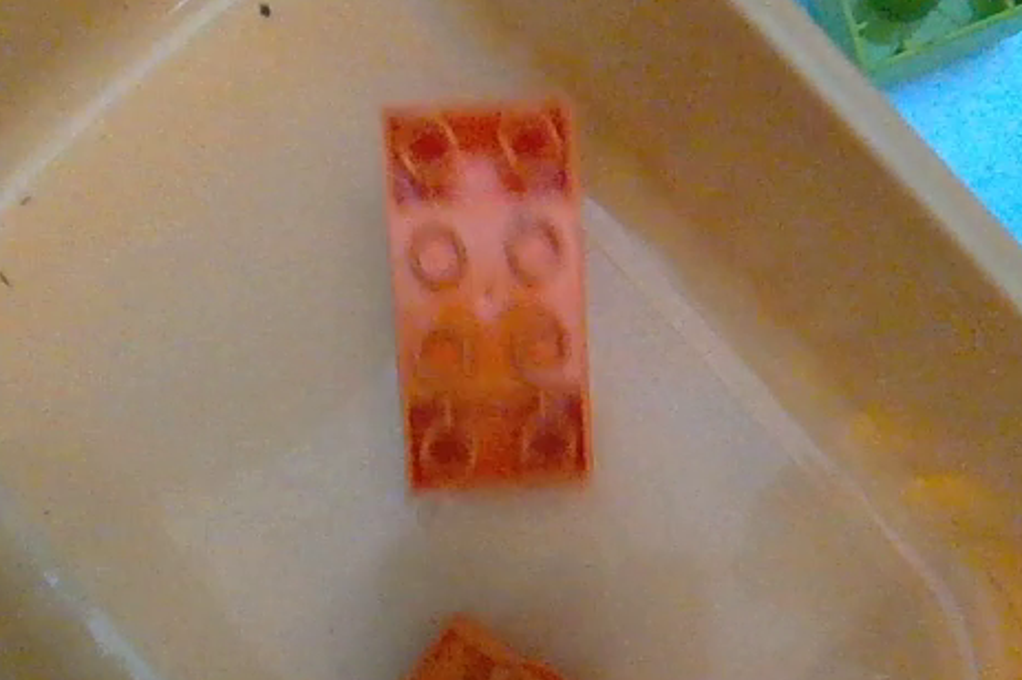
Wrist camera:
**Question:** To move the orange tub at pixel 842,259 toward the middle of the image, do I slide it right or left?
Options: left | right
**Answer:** left

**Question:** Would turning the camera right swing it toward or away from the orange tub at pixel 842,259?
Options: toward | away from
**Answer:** toward

